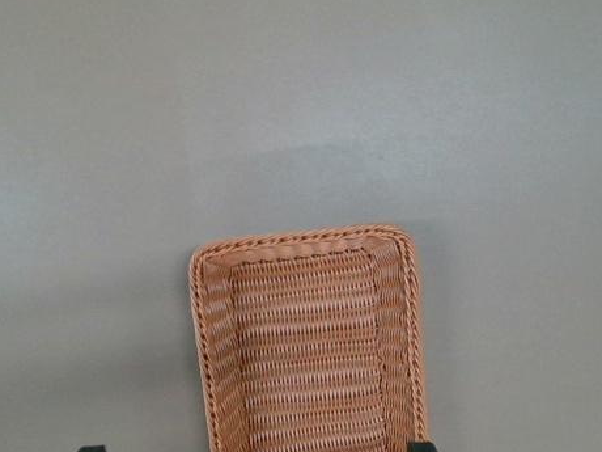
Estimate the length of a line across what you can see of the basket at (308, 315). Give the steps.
Physical size ≈ 24.2 cm
Edges: (202, 389), (421, 367)
Apparent size = sqrt((421 - 202)^2 + (389 - 367)^2) = 220 px
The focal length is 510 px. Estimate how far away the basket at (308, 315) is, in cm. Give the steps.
Depth = focal length * physical size / apparent size = 510 * 24.2 / 220 = 56.1 cm
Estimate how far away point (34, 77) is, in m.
0.573
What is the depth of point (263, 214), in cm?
59.3
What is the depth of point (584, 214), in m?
0.590
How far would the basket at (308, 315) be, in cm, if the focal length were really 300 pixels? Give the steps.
Depth = focal length * physical size / apparent size = 300 * 24.2 / 220 = 33.0 cm
